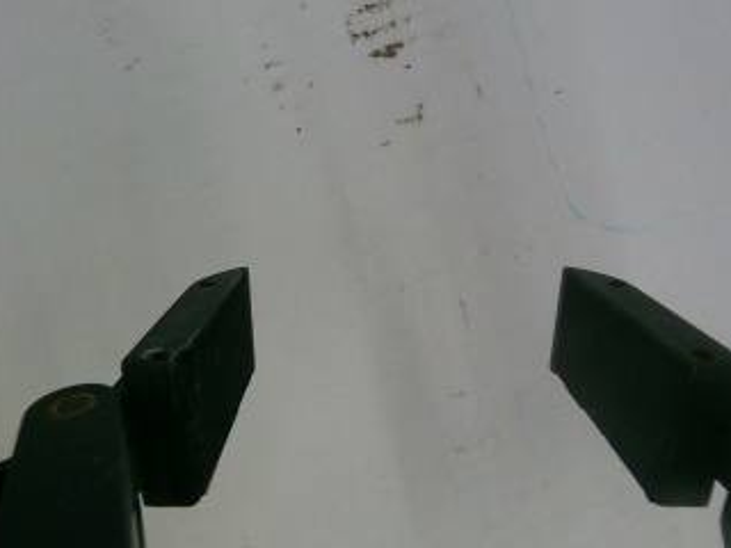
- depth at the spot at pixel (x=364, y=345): 23.8 centimeters
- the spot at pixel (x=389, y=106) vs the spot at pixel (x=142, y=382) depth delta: 16.7 centimeters
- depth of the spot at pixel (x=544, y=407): 24.5 centimeters
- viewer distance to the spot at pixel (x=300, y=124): 23.2 centimeters
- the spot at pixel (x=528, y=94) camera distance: 23.8 centimeters
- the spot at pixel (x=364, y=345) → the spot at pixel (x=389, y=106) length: 11.4 centimeters
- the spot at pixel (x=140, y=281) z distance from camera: 23.0 centimeters
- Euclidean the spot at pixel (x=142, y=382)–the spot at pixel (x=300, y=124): 18.6 centimeters
